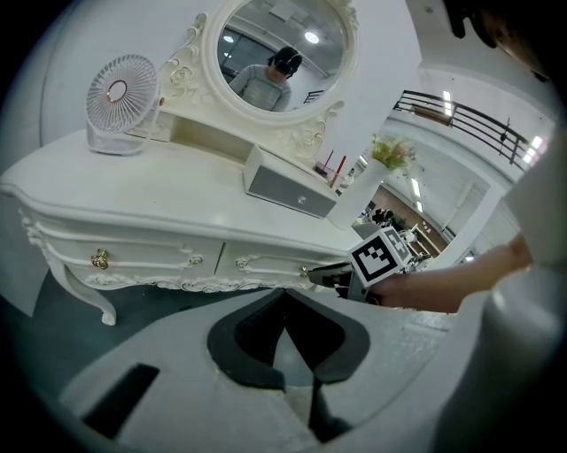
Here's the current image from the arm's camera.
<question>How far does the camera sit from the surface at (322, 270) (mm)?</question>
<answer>The surface at (322, 270) sits about 271 mm away.</answer>
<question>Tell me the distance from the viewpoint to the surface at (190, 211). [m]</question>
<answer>0.160 m or so.</answer>
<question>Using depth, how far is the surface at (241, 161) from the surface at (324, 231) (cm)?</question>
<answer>roughly 34.9 cm</answer>
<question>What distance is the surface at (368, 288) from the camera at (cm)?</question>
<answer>Roughly 18.2 cm.</answer>
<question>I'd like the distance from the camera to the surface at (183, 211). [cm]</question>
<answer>15.3 cm or so.</answer>
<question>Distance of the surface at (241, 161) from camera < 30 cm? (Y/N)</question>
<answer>N</answer>
